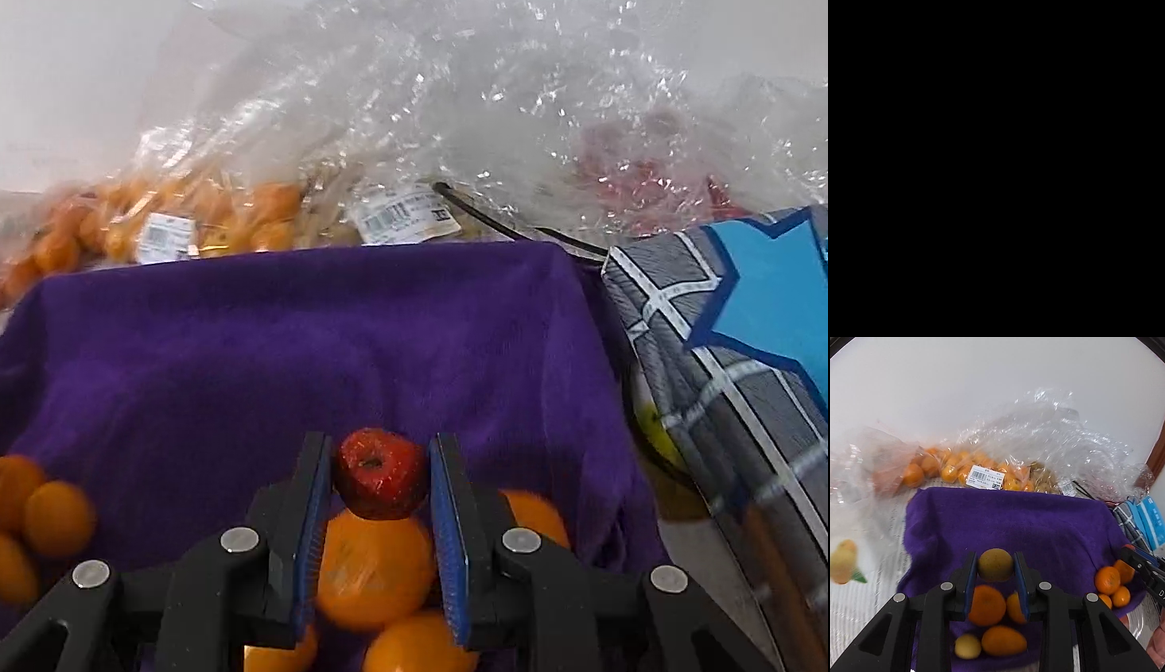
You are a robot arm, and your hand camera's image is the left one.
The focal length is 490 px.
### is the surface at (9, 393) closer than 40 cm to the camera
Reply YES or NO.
YES

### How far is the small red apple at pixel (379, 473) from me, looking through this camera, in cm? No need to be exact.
Around 11 cm.

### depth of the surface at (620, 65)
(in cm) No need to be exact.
Roughly 27 cm from the viewpoint.

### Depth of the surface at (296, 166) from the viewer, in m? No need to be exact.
Roughly 0.31 m.

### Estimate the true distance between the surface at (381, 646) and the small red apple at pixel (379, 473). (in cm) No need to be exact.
The distance is about 6 cm.

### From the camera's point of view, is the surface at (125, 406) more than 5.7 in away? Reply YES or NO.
YES

